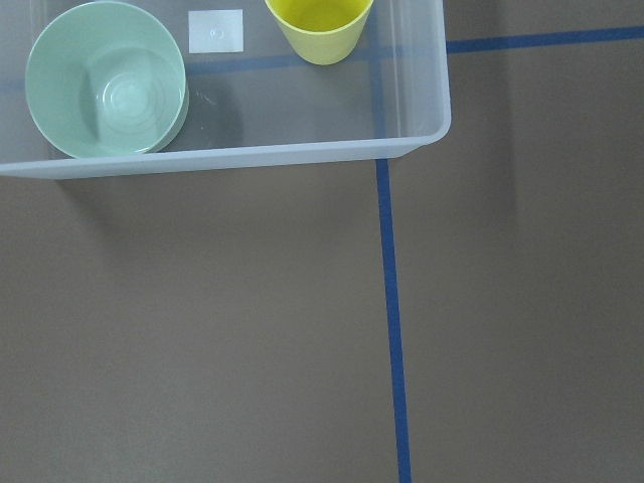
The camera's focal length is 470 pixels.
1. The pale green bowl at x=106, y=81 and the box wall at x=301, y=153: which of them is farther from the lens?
pale green bowl
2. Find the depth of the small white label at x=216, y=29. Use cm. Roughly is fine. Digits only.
38
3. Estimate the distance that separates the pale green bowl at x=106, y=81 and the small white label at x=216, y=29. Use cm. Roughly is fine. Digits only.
10
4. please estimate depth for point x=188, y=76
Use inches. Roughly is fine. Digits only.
15
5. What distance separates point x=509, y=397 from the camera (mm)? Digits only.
376
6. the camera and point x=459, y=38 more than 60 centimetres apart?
no
